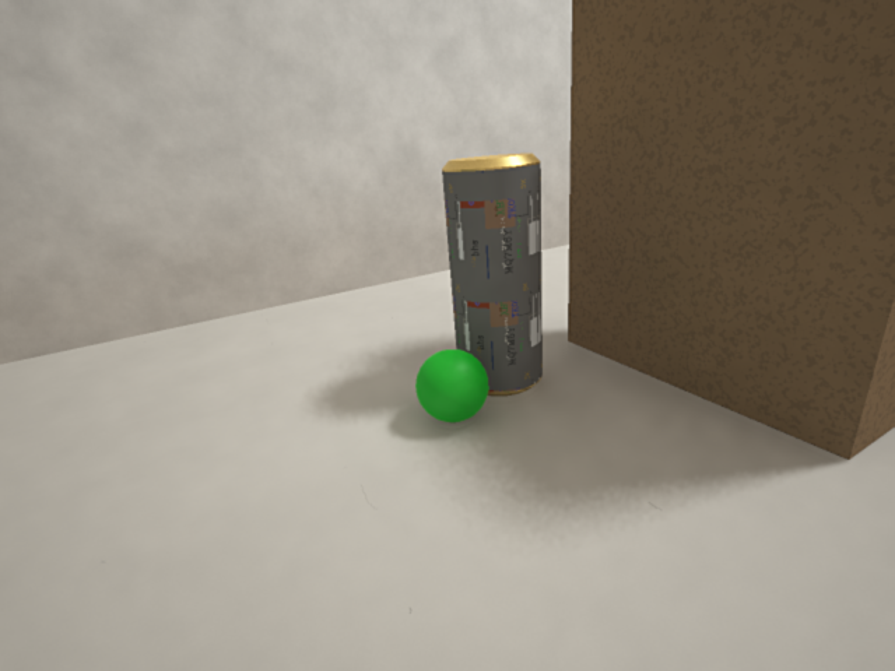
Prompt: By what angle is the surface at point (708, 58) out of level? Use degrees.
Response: 90

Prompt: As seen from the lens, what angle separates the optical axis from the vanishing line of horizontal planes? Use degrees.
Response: 22

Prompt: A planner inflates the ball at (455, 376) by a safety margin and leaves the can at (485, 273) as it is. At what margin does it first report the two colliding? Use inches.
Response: 0.2

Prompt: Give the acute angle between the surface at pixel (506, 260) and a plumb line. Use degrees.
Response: 0

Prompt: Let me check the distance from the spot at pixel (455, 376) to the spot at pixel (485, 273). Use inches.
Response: 2.3

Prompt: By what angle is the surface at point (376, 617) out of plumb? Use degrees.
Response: 90

